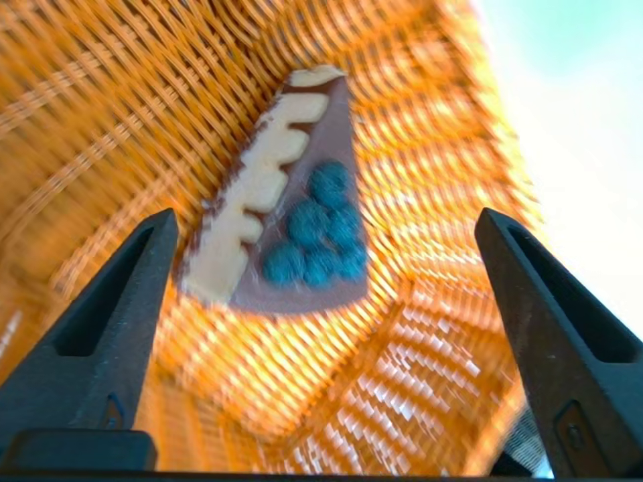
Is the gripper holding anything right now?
No, its jaws are open and empty.
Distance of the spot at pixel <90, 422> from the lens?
approximately 67 millimeters
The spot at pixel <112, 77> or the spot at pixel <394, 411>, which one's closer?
the spot at pixel <112, 77>
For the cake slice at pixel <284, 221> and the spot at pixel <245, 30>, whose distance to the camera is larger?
the spot at pixel <245, 30>
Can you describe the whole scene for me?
A wrist camera looks down into an orange-brown woven basket, where a toy-like wedge of cake or pie lies. The wedge has a brownish top with blue berry-like balls and a cream-coloured wavy strip along one edge. Two dark gripper jaws reach in from the left and right, and a bright, pale area shows beyond the basket at the upper right.
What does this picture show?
It shows a toy-like slice of cake or pie with blue berries lying in a woven basket between the open jaws of a gripper.
